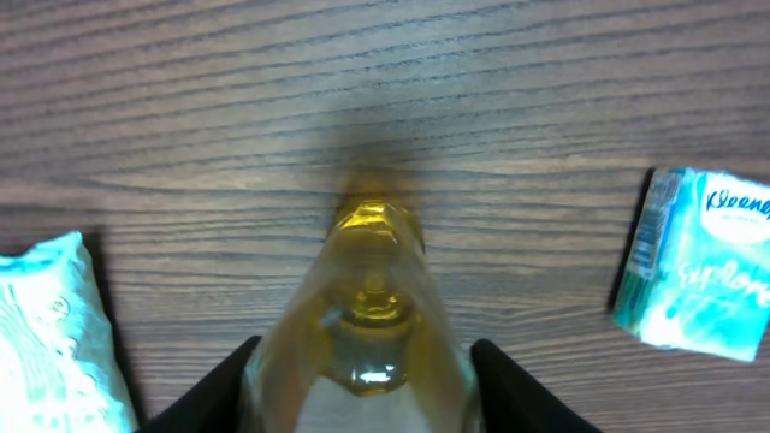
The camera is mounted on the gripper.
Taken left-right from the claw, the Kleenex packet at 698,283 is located 132 millimeters to the right.
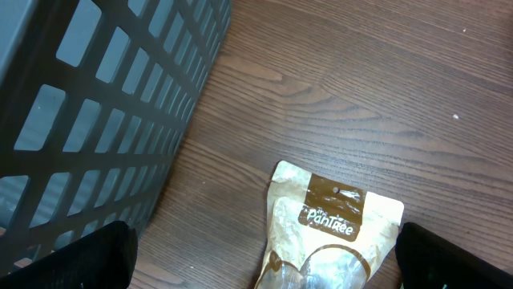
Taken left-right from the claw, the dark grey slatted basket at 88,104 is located 79 millimeters to the left.
